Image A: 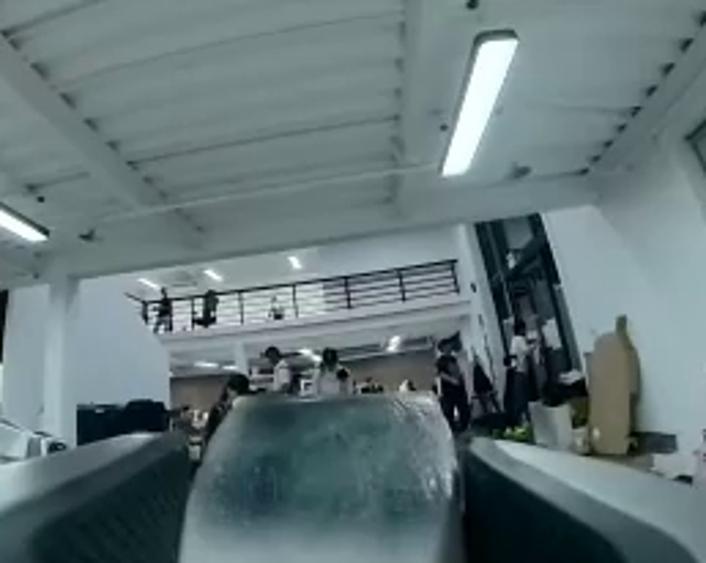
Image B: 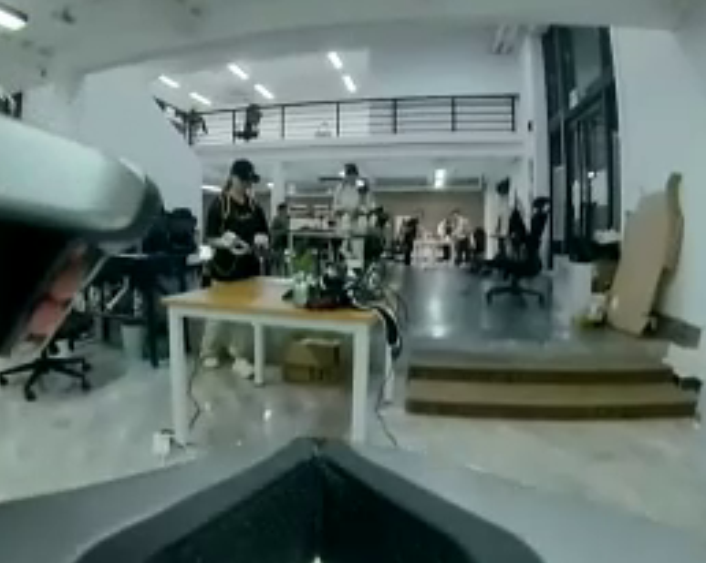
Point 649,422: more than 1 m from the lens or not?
yes
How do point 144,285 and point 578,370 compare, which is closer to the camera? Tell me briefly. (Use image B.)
Depth-wise, of point 144,285 and point 578,370, the nearer is point 578,370.
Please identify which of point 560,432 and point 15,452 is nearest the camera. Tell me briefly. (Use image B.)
Of point 560,432 and point 15,452, nearest the camera position is point 15,452.
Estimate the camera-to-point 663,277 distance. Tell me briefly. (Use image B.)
The z-distance from the camera to point 663,277 is 3.00 m.
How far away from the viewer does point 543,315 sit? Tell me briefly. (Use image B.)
Point 543,315 is at a depth of 3.95 m.
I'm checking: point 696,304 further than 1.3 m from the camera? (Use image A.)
yes
